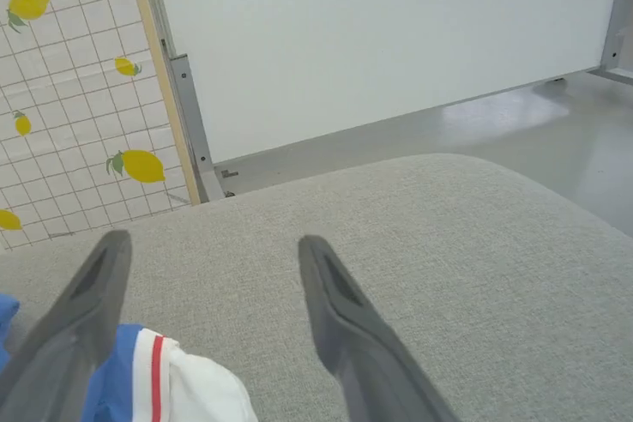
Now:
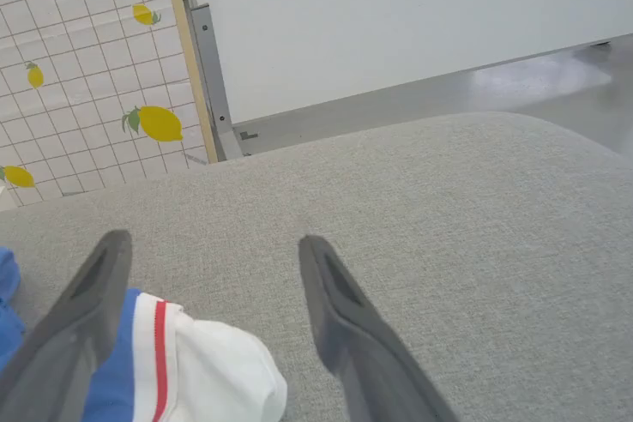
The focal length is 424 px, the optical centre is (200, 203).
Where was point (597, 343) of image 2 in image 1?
[515, 362]
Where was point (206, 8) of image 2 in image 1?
[184, 57]
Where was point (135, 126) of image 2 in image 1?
[119, 169]
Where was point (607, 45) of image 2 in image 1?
[563, 81]
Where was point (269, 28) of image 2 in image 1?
[245, 74]
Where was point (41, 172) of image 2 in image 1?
[28, 215]
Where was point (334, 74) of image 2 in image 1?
[307, 115]
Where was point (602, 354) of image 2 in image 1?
[519, 372]
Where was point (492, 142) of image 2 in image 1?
[436, 183]
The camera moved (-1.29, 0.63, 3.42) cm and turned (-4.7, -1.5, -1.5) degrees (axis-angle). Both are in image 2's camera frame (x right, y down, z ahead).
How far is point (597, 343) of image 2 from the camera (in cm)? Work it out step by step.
Match in image 1: (515, 362)
Lens distortion: too large to triangulate
Depth ≈ 19.7 cm
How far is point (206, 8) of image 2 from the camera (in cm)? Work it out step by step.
Match in image 1: (184, 57)
Lens distortion: small
With the camera's turn undone = (184, 57) rotated by (4.7, 1.5, 1.5) degrees = (199, 17)
Disparity in y = 17 - 8 = 9 px, too small to triangulate
Depth ≈ 91.8 cm
